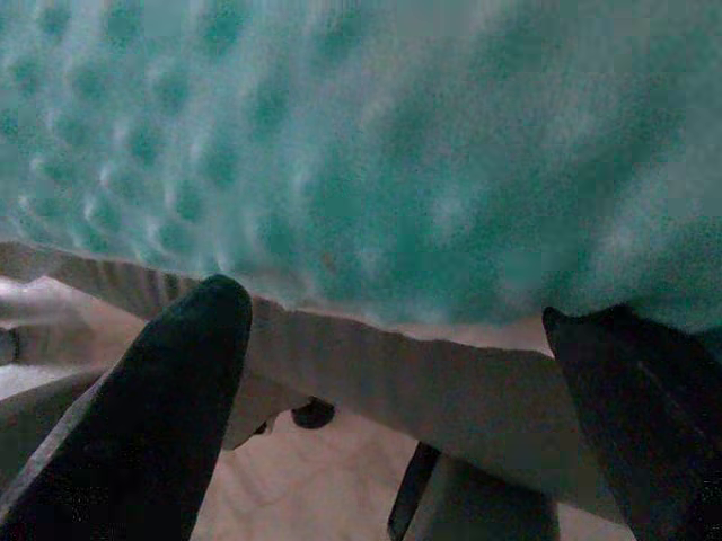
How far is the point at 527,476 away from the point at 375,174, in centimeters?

17.3 centimeters

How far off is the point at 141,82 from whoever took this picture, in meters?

0.089 meters

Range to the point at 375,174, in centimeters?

7.4 centimeters

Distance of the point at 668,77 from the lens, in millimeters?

56 millimeters

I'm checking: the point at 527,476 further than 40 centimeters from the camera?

Nope

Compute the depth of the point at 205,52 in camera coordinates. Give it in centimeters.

8.0 centimeters

